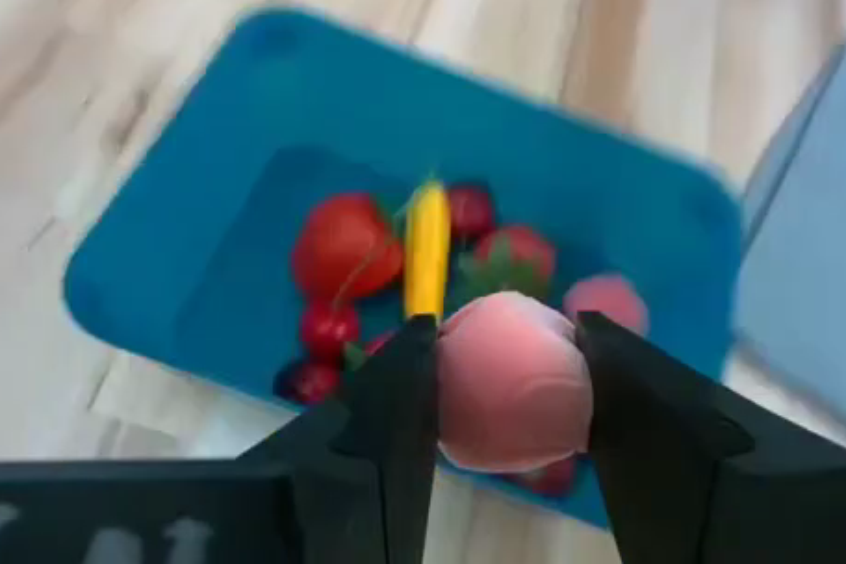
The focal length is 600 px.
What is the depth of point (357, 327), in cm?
21.2
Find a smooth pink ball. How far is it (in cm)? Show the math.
Location: (514, 381)
Endpoints: (514, 294), (514, 472)
Span in the image = 472 - 294 = 178 px
Physical span ≈ 3.0 cm
Distance = focal length * physical span / span in the image = 600 * 3.0 / 178 = 10.1 cm
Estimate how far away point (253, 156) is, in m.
0.240
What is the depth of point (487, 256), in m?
0.227
